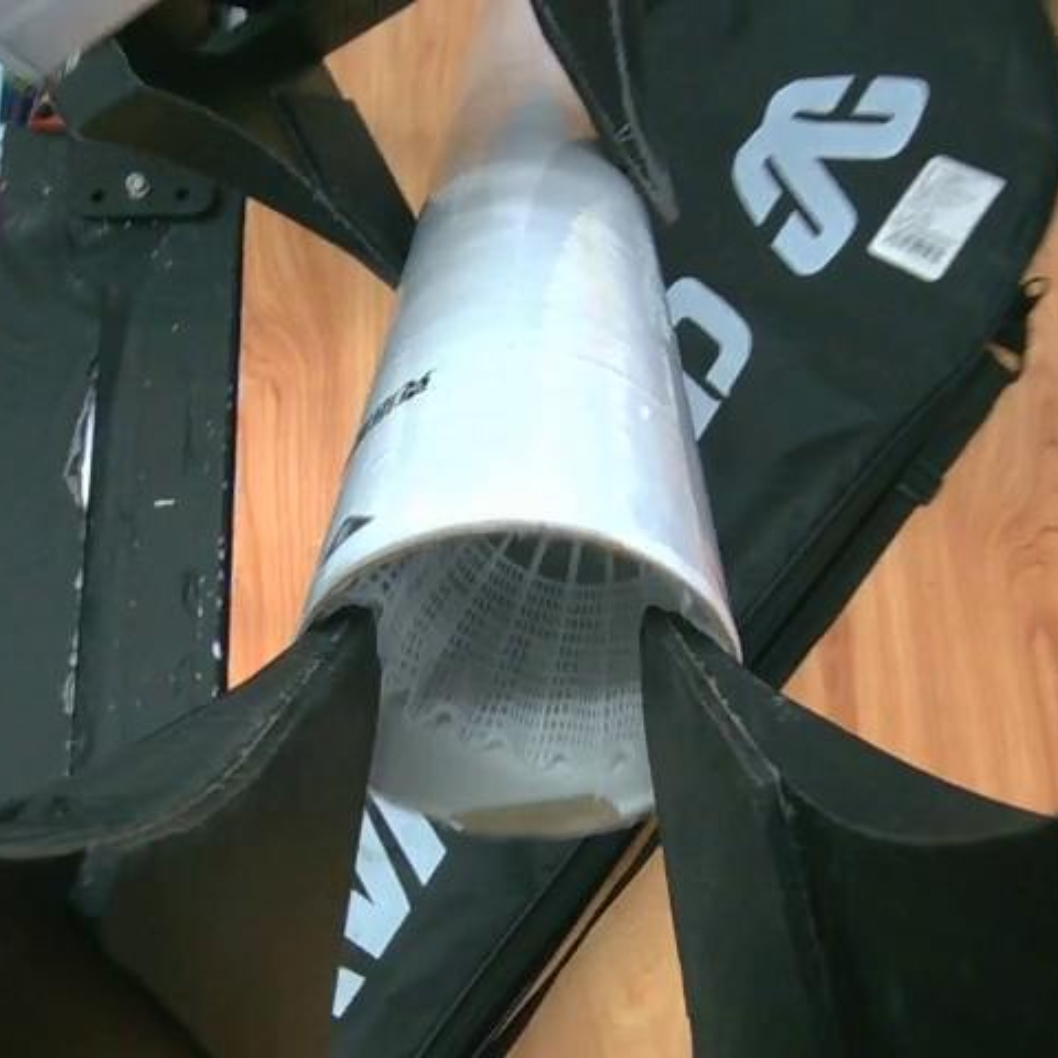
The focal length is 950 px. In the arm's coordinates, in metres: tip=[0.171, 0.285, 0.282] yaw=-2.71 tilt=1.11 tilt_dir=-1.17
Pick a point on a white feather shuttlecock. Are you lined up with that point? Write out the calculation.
White feather shuttlecock: pixel (516, 717)
Where the gripper would land if lowered straight down: (478, 648)
Offset right in the picture ≈ 0.007 m
Offset up in the picture ≈ -0.012 m
Picture right, in the arm's axes = (cos(yaw), sin(yaw)) = (cos(-2.71), sin(-2.71)) = (-0.908, -0.418)
Picture up, in the arm's axes = (-sin(yaw), cos(yaw)) = (0.418, -0.908)
Move = offset right · picture right + offset up · picture up = 0.007 · (-0.908, -0.418) + (-0.012) · (0.418, -0.908) = (-0.011, 0.008) m
Target = tip + move = (0.171, 0.285) + (-0.011, 0.008) = (0.160, 0.293) m
Length of the move = √((-0.011)² + 0.008²) = 0.014 m
Lined up (within 0.02 m)? 0.014 < 0.02, so yes
